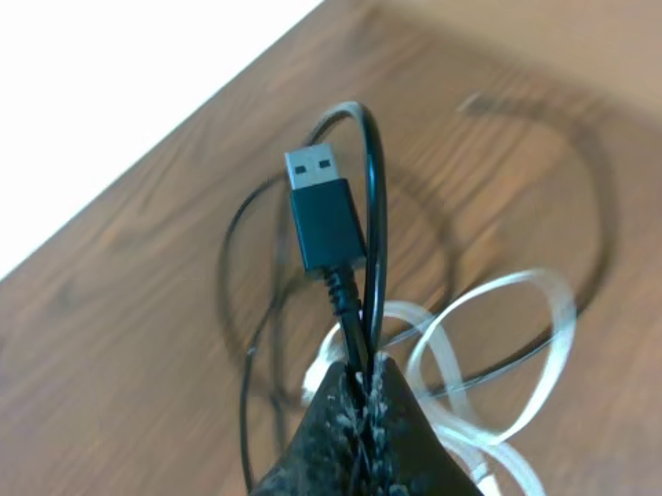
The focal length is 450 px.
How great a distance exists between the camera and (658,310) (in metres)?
0.301

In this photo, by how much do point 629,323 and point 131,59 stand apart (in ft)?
1.551

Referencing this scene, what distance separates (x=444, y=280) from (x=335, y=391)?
27.6 cm

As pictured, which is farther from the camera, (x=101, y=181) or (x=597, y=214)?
(x=101, y=181)

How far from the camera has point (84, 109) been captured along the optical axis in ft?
1.373

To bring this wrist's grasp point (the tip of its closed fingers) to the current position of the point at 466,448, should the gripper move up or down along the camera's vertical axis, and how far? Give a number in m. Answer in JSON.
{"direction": "down", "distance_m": 0.099}

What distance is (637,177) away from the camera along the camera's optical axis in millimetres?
347

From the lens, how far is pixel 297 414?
0.328 metres

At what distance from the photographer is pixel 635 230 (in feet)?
1.078

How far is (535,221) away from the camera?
1.149 ft

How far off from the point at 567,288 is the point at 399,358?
0.135 metres

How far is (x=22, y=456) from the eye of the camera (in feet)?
1.181

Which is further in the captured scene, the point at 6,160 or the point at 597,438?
the point at 6,160

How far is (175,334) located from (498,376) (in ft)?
0.843

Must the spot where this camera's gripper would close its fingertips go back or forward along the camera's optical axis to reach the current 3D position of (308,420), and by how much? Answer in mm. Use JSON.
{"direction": "back", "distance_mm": 19}

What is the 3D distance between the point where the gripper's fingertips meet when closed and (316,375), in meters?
0.249

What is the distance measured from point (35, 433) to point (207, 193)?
0.801 feet

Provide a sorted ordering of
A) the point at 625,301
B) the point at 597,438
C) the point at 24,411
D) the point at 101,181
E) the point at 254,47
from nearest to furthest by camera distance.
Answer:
the point at 597,438 → the point at 625,301 → the point at 24,411 → the point at 101,181 → the point at 254,47

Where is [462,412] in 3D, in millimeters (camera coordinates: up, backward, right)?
(-113, -302, 90)

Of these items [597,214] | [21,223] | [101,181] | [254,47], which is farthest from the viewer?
[254,47]

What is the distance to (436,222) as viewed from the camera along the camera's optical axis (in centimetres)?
37.0

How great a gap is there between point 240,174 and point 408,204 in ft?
0.555

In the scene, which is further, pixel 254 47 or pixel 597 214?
pixel 254 47

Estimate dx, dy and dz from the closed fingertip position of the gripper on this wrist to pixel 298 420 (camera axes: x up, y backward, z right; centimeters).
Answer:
(-9.1, -23.0, -2.7)

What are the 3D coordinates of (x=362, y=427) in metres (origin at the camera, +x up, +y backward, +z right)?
(-0.029, -0.073, 0.005)

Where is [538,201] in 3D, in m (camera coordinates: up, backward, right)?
(0.038, -0.357, 0.170)

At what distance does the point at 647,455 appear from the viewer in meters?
0.267
